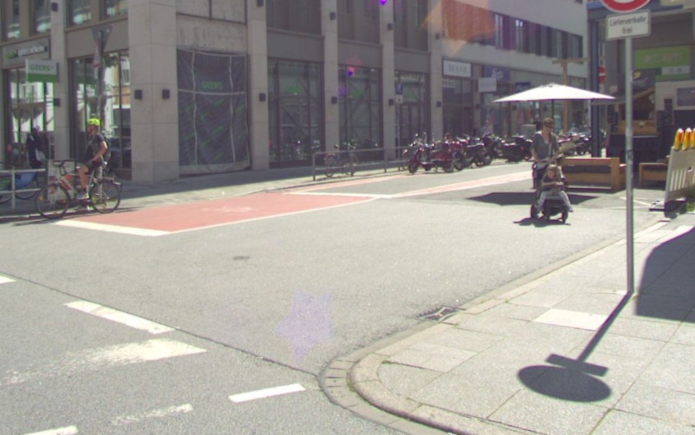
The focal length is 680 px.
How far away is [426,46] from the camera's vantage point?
32849mm

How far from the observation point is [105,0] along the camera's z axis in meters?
21.4

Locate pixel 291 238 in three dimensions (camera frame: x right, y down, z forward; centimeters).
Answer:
(-85, 30, 1017)

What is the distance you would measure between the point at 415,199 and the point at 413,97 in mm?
17916

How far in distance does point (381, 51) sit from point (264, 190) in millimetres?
13064

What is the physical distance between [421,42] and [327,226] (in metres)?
23.3

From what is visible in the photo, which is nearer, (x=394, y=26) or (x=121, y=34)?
(x=121, y=34)

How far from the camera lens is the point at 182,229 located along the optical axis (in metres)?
11.3

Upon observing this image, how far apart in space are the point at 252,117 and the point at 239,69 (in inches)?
65.8

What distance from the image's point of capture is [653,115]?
20.5 meters

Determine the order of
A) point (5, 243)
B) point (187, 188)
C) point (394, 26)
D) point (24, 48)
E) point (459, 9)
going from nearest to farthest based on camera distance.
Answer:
point (5, 243)
point (187, 188)
point (24, 48)
point (394, 26)
point (459, 9)

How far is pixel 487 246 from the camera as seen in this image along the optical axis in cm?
922

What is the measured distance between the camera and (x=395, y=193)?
16.3 m

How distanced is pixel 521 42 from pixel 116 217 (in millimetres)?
35615

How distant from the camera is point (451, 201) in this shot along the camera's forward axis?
47.7ft

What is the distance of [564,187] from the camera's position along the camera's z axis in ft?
38.7

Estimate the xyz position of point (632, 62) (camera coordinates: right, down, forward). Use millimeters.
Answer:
(9368, -4973, 22499)

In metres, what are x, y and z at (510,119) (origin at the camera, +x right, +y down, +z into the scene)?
(10.04, -5.89, 41.95)

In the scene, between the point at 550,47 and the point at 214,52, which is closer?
the point at 214,52

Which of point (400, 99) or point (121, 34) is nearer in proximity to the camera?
point (121, 34)

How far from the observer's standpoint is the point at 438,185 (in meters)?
18.0

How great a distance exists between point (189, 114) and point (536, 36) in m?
30.6

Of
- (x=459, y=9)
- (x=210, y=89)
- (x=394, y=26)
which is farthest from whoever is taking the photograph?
(x=459, y=9)
